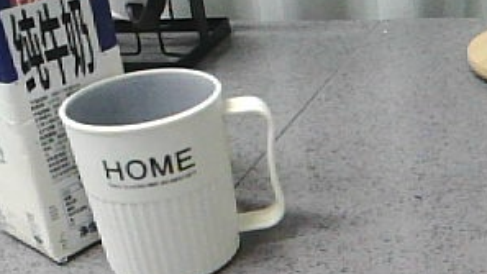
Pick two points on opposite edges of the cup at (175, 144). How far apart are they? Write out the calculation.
Real span: about 11.4 cm
Endpoints: (151, 71), (216, 269)
Span in pixels = sqrt((216 - 151)^2 + (269 - 71)^2) = 208 px
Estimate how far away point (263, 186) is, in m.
0.528
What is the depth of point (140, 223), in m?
0.411
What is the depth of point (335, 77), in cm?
68.2
